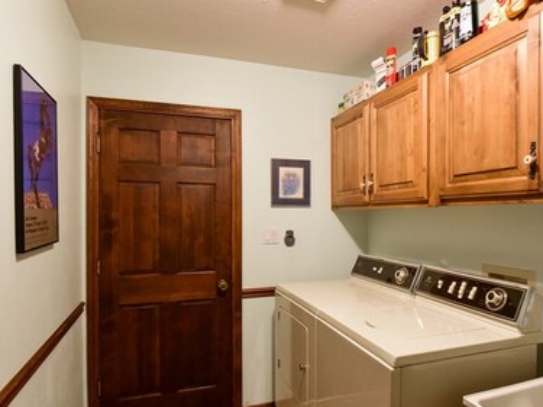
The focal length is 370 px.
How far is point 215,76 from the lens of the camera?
2616 mm

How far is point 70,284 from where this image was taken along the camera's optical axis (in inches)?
81.2

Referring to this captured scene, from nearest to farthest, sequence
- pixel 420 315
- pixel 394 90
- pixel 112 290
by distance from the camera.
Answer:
pixel 420 315 < pixel 394 90 < pixel 112 290

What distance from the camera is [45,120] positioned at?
5.34ft

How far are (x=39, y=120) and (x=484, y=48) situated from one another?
1.73 meters

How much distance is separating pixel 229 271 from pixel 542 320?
184 centimetres

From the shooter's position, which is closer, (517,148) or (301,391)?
(517,148)

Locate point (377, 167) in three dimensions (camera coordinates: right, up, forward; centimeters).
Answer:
(63, 21, 211)

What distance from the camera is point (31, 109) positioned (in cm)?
145

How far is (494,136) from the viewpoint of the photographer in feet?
4.30

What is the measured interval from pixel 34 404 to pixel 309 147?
211 cm

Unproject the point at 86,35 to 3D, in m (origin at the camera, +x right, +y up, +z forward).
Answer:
(-1.08, 1.00, 2.38)

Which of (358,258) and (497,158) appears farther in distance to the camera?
(358,258)

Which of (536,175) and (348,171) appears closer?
(536,175)

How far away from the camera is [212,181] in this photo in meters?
2.58

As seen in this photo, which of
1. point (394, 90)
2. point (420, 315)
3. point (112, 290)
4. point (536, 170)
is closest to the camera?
point (536, 170)

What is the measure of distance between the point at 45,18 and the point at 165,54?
93 centimetres

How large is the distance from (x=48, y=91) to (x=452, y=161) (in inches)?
69.7

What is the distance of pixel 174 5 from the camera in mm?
1974

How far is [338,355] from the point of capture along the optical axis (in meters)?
1.55

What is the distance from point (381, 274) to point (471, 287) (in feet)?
2.35

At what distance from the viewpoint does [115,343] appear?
2.42 m

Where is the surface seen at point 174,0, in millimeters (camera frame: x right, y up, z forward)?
(-463, 998, 1935)
